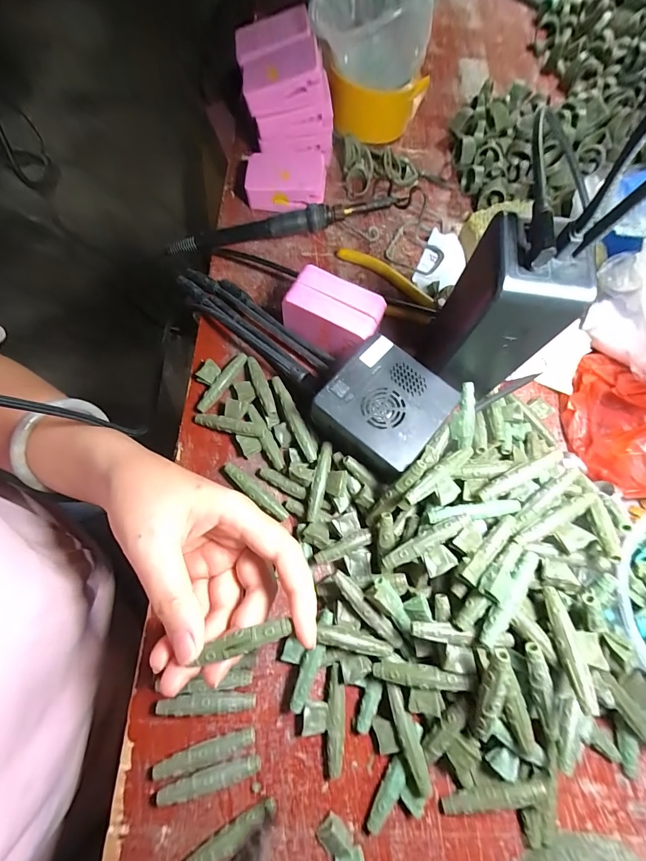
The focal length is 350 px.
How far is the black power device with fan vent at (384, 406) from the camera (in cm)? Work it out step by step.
Edge pixels: (335, 372), (429, 442)
True span parallel to the image plane ≈ 8.0 cm
Span in pixels = √((429 − 335)² + (442 − 372)²) = 117 px
Distance = focal length × true span / span in pixels = 350 × 8.0 / 117 = 23.9 cm
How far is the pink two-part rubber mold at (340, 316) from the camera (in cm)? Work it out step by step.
Edge pixels: (286, 293), (374, 334)
True span parallel to the image plane ≈ 7.6 cm
Span in pixels = √((374 − 286)² + (334 − 293)²) = 97 px
Distance = focal length × true span / span in pixels = 350 × 7.6 / 97 = 27.4 cm
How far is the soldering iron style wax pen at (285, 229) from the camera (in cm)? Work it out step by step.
Edge pixels: (173, 254), (395, 196)
True span parallel to the image plane ≈ 20.7 cm
Span in pixels = √((395 − 173)² + (254 − 196)²) = 229 px
Distance = focal length × true span / span in pixels = 350 × 20.7 / 229 = 31.6 cm
